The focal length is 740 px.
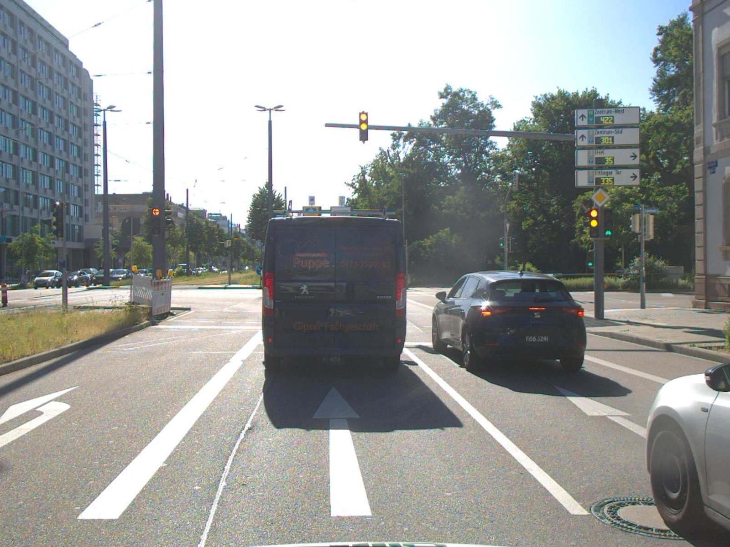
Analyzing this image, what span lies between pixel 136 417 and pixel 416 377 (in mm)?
4097

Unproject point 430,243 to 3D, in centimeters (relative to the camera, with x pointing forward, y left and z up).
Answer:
(5873, -515, 230)

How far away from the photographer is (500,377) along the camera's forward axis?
405 inches

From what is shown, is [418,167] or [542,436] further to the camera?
[418,167]

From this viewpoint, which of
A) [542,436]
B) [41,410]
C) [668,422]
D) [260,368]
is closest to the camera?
[668,422]

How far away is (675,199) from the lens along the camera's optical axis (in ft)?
158

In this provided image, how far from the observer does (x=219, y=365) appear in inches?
448

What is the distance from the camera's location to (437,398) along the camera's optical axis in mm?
8639

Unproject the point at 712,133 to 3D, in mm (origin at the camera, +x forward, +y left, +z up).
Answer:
(23219, -10846, 4163)

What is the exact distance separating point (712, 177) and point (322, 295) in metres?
17.7

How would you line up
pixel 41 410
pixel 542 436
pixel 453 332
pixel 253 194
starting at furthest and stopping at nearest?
pixel 253 194
pixel 453 332
pixel 41 410
pixel 542 436

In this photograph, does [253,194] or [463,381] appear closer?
[463,381]

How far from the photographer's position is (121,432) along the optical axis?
265 inches

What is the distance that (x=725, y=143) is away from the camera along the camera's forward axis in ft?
73.5

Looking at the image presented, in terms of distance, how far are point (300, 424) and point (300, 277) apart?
326cm

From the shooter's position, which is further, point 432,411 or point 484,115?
point 484,115

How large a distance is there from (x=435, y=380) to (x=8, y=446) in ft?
17.9

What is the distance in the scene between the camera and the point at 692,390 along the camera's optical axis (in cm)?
455

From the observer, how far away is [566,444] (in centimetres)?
651

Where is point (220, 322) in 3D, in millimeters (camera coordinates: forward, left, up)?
(20192, 3987, -1284)

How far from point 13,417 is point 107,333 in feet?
26.5

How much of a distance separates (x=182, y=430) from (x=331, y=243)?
3.91 meters

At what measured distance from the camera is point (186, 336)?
16104 mm
